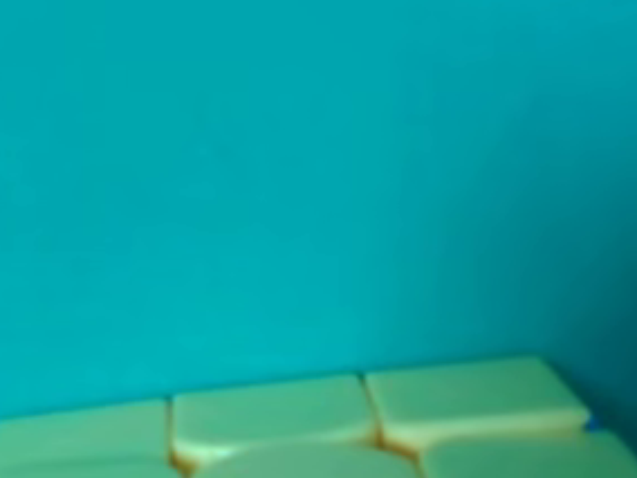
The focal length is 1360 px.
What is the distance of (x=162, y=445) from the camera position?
0.388 feet

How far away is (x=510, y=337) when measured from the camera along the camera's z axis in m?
0.135

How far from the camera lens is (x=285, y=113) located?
0.128m

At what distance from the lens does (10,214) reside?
128mm

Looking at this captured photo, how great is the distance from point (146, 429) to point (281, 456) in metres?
0.019

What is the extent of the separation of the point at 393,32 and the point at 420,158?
0.012 meters

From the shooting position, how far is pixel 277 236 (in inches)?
5.15

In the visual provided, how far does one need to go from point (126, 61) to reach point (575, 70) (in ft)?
0.136

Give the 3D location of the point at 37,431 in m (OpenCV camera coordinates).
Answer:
(-0.026, 0.018, 0.124)

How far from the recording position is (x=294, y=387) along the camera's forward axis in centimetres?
13.0

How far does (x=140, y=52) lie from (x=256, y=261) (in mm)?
22

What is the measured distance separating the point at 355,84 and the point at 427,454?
37 mm

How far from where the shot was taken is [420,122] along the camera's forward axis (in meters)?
0.130

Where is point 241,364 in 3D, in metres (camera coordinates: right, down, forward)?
(-0.008, 0.012, 0.133)

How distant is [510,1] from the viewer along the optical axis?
12.8 centimetres

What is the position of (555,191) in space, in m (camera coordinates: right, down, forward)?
(0.022, -0.004, 0.132)

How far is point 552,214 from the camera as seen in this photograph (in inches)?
5.22
